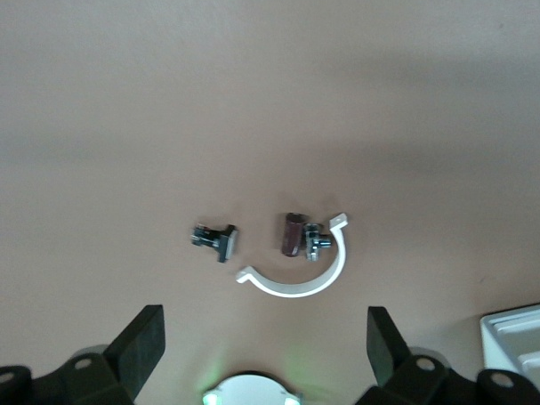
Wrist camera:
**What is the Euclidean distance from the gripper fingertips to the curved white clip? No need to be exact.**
410 mm

